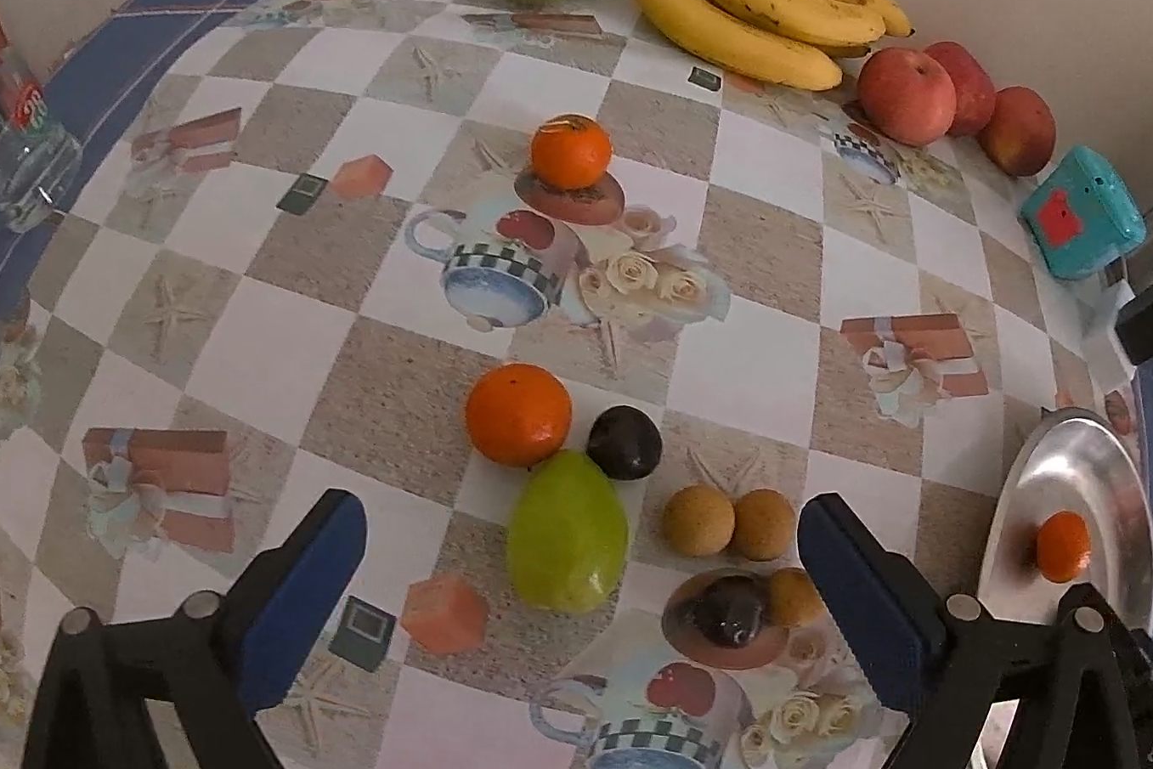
<question>Reading the image from its top edge downward, does the smaller orange at (570, 150) come after the green mango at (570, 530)?</question>
<answer>no</answer>
<question>If a level laser beam moves upward across the image from its bottom, which of the smaller orange at (570, 150) or the green mango does it cross first?</question>
<answer>the green mango</answer>
